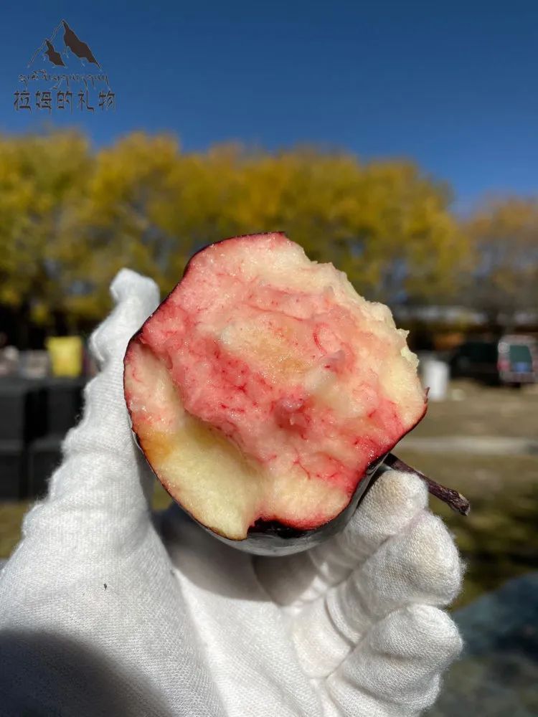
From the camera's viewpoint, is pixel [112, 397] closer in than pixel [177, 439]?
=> No
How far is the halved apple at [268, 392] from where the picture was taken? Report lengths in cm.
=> 16.7 cm
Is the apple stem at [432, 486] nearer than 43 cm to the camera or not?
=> Yes
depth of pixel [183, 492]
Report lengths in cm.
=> 17.4 cm
